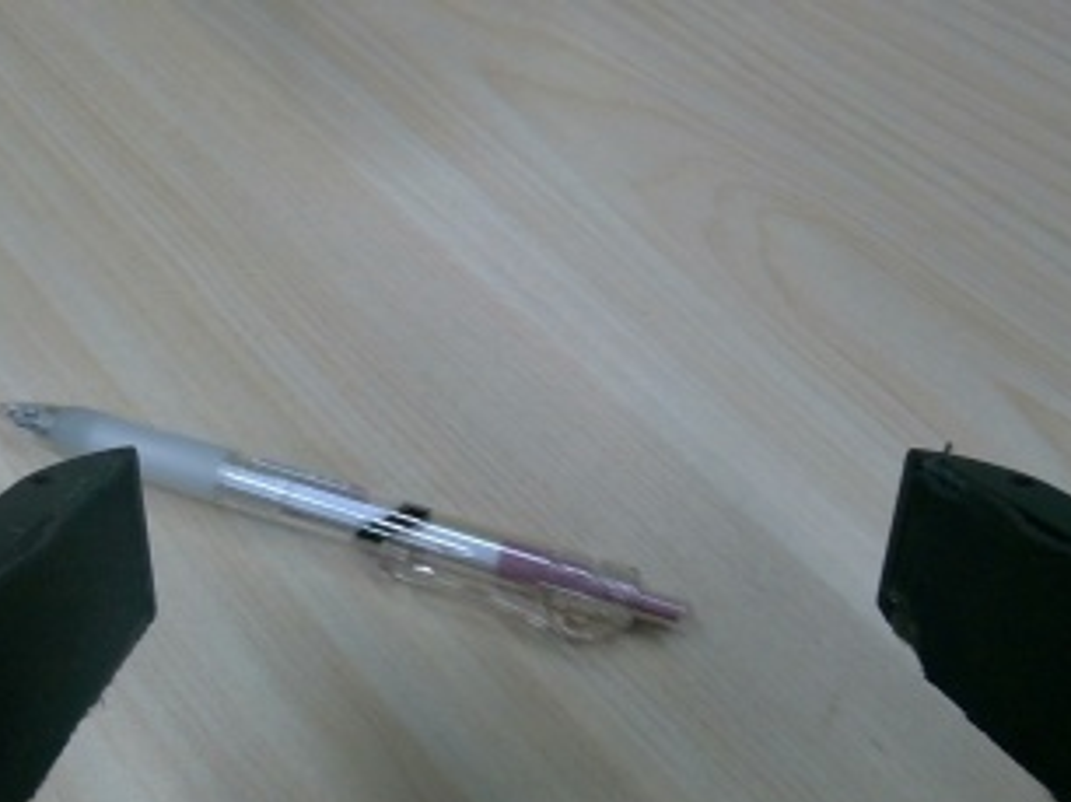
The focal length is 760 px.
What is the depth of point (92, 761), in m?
0.139
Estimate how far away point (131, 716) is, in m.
0.142
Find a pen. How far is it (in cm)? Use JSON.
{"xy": [579, 597], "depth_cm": 14.6}
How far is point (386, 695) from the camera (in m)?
0.145
